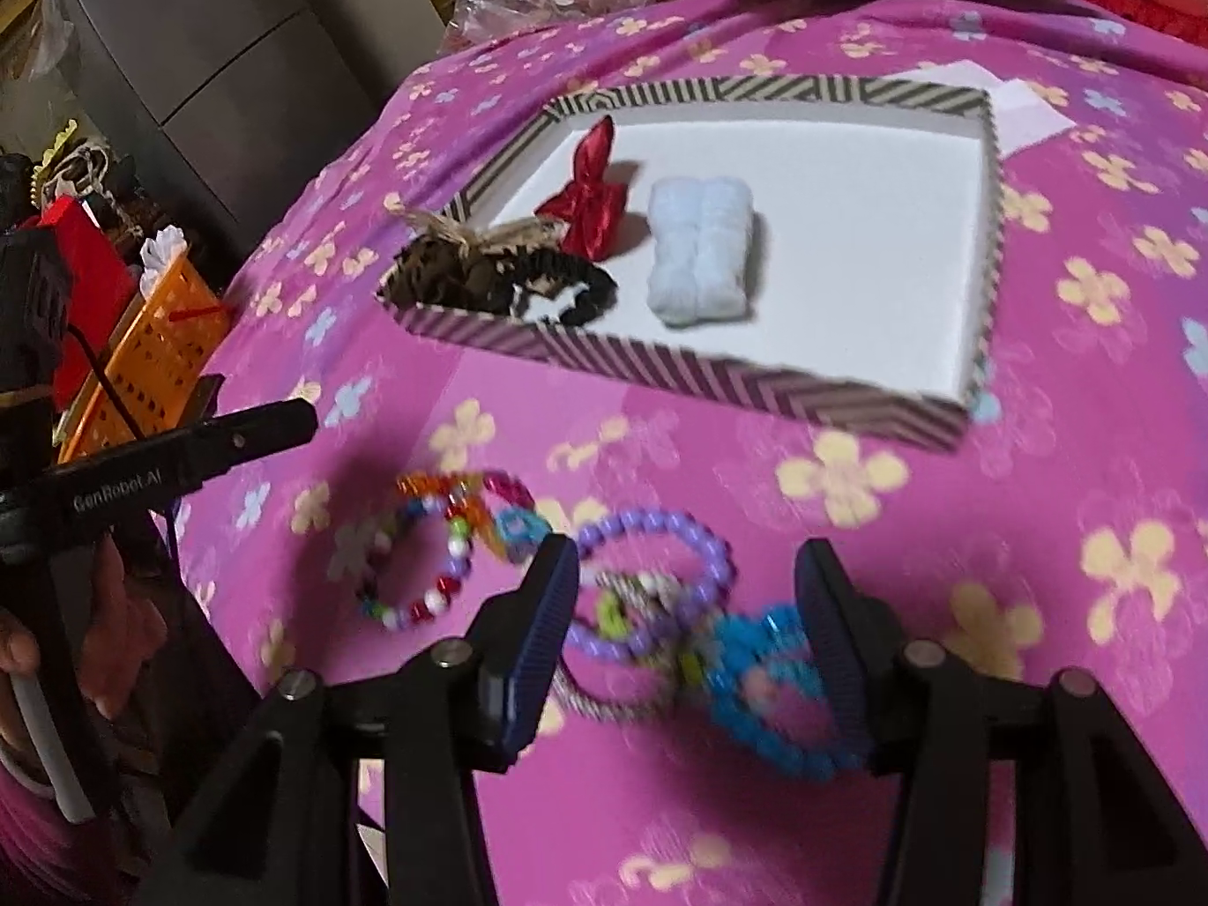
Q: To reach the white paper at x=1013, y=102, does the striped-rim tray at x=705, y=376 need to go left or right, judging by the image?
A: Right.
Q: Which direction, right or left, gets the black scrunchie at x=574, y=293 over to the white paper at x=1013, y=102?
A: Right.
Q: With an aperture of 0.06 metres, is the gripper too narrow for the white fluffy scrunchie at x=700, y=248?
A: No.
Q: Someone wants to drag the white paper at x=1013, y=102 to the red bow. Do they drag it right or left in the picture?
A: Left.
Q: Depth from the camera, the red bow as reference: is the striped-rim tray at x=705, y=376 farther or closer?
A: Closer.
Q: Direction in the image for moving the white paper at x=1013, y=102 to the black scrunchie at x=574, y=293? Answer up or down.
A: Down.
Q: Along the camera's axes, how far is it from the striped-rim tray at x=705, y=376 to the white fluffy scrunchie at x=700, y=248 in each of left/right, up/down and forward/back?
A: Left: 0.001 metres; up: 0.058 metres; forward: 0.020 metres.
